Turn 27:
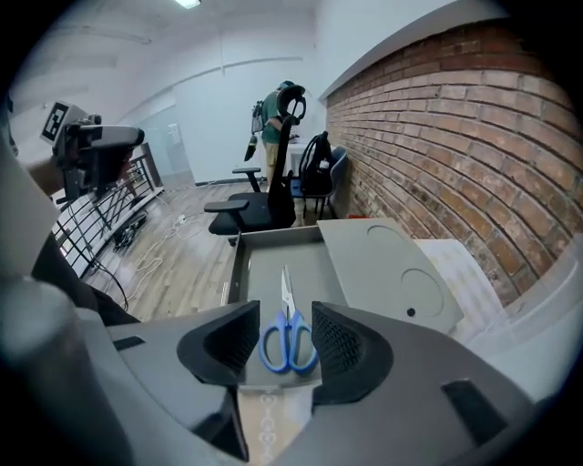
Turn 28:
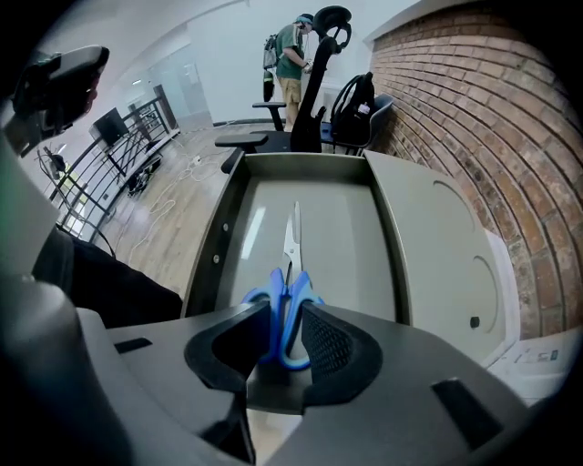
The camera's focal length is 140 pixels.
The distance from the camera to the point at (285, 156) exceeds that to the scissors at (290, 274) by twenty-five millimetres.
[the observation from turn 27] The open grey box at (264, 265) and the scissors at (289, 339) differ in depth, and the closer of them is the scissors.
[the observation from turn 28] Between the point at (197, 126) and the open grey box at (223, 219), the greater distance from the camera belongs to the point at (197, 126).
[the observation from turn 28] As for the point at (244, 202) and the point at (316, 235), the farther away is the point at (244, 202).
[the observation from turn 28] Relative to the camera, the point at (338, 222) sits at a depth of one hundred forty-four millimetres.
